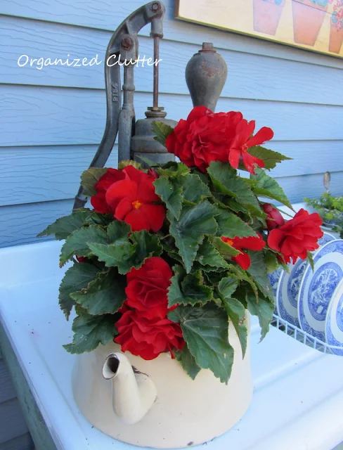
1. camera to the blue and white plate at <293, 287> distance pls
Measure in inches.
49.3
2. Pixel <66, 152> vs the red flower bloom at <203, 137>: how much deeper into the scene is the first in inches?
21.7
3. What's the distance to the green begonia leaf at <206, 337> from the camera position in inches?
25.8
